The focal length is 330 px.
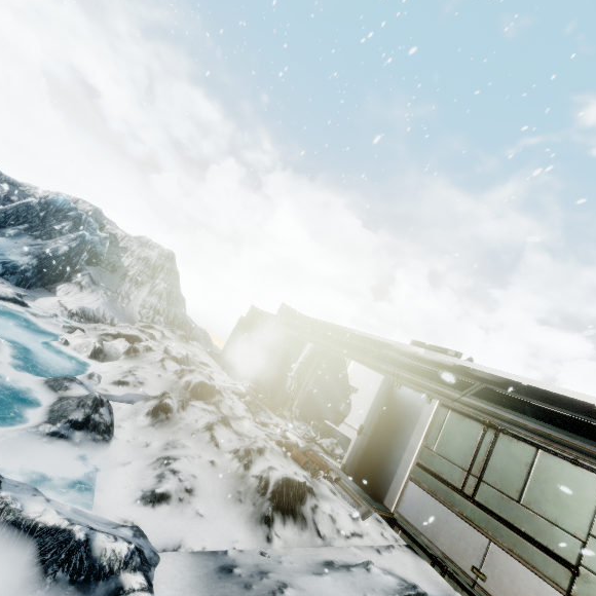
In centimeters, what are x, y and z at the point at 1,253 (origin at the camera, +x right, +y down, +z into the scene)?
(-1390, -207, 1501)

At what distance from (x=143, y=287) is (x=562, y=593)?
2133 cm

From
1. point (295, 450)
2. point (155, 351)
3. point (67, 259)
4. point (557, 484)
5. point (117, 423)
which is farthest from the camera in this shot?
point (67, 259)

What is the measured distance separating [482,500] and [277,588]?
4154mm

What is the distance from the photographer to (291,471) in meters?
6.70

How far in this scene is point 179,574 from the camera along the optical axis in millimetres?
4129

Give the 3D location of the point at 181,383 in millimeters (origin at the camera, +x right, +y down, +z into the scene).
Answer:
(-3612, 2661, 10105)

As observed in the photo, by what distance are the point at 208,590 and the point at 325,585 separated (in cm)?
158

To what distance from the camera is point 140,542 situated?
431 cm

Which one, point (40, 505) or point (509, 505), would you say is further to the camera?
point (509, 505)

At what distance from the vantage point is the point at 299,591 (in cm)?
418

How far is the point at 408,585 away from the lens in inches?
181

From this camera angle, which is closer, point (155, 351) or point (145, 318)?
point (155, 351)

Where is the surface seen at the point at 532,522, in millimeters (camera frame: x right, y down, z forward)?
(3804, 3651, 5506)

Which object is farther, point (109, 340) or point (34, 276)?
point (34, 276)

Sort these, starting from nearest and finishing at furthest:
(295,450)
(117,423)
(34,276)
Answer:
1. (117,423)
2. (295,450)
3. (34,276)

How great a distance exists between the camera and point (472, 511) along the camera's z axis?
20.4 ft

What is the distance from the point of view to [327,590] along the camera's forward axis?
14.4 ft

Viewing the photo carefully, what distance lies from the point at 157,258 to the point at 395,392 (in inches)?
739

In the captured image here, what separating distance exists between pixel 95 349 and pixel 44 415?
16.1ft

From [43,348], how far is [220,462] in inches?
302

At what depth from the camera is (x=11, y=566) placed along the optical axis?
3443 millimetres

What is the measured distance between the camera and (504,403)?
456 inches
